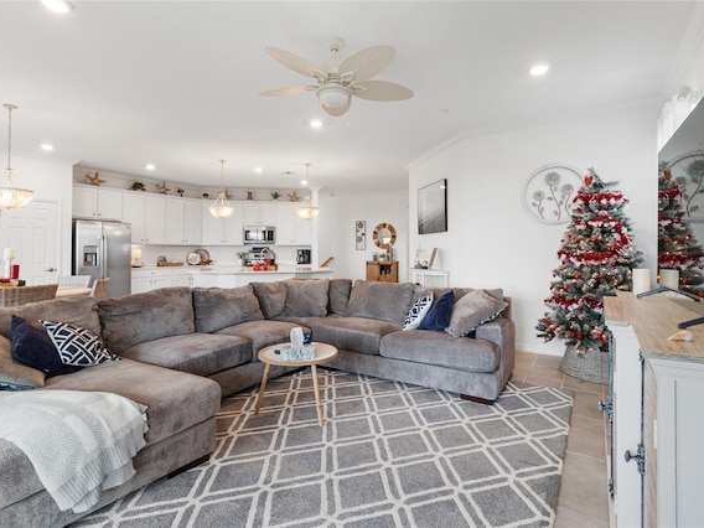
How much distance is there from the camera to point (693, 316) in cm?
143

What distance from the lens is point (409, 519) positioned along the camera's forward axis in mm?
1682

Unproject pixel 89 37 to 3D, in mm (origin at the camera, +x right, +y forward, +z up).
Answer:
(-1857, 2576, 1602)

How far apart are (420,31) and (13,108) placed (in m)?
4.19

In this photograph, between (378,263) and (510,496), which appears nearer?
(510,496)

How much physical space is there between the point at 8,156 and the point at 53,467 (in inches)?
233

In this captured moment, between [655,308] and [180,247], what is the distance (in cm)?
825

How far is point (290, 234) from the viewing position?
28.4 feet

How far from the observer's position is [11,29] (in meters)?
2.47

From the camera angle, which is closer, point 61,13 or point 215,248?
point 61,13

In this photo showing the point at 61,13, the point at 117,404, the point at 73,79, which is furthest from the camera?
the point at 73,79

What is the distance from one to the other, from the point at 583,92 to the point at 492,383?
2870mm

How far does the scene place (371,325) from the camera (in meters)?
3.70

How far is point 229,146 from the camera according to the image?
5290 mm

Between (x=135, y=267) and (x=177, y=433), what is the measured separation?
582 centimetres

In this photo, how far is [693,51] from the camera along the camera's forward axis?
2.77 m

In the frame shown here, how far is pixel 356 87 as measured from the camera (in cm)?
257

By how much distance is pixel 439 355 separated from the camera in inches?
122

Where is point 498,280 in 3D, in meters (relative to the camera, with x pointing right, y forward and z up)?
(1.78, 4.59, -0.20)

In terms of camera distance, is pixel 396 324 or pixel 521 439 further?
pixel 396 324

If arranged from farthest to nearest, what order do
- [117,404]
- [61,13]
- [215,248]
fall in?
[215,248] → [61,13] → [117,404]

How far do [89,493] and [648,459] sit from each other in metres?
2.04

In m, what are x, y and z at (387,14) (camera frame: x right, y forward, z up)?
(0.22, 2.38, 1.59)
